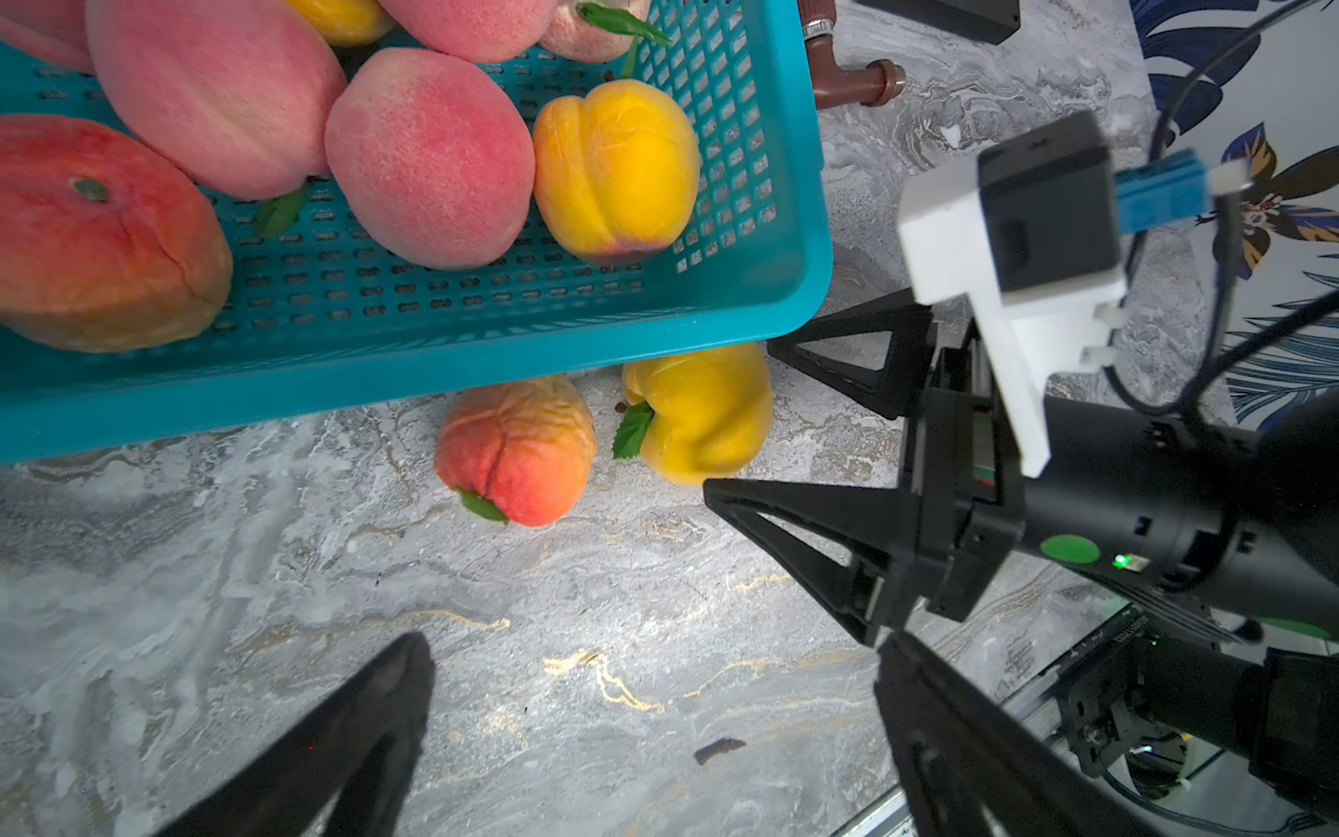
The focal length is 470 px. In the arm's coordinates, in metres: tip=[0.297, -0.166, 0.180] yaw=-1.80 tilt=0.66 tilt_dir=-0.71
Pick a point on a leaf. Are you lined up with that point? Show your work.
Leaf: pixel (630, 437)
Spot straight below the gripper: (555, 529)
Gap right in the image ≈ 0.025 m
Gap up in the image ≈ 0.045 m
Image right, in the arm's axes = (cos(yaw), sin(yaw)) = (cos(-1.80), sin(-1.80)) = (-0.227, -0.974)
Image up, in the arm's axes = (-sin(yaw), cos(yaw)) = (0.974, -0.227)
Move = gap right × image right + gap up × image up = 0.025 × (-0.227, -0.974) + 0.045 × (0.974, -0.227) = (0.038, -0.035) m
Goal = tip + move = (0.297, -0.166) + (0.038, -0.035) = (0.335, -0.201) m
Distance to move = √(0.038² + (-0.035)²) = 0.052 m
Lined up (within 0.02 m)? 0.052 ≥ 0.02, so no
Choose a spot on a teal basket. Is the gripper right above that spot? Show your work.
Teal basket: pixel (341, 326)
Spot straight below the gripper: (555, 529)
Gap right in the image ≈ -0.103 m
Gap up in the image ≈ 0.095 m
Image right, in the arm's axes = (cos(yaw), sin(yaw)) = (cos(-1.80), sin(-1.80)) = (-0.227, -0.974)
Image up, in the arm's axes = (-sin(yaw), cos(yaw)) = (0.974, -0.227)
Move = gap right × image right + gap up × image up = -0.103 × (-0.227, -0.974) + 0.095 × (0.974, -0.227) = (0.116, 0.079) m
Goal = tip + move = (0.297, -0.166) + (0.116, 0.079) = (0.413, -0.087) m
Distance to move = √(0.116² + 0.079²) = 0.140 m
Lined up (within 0.02 m)? 0.140 ≥ 0.02, so no
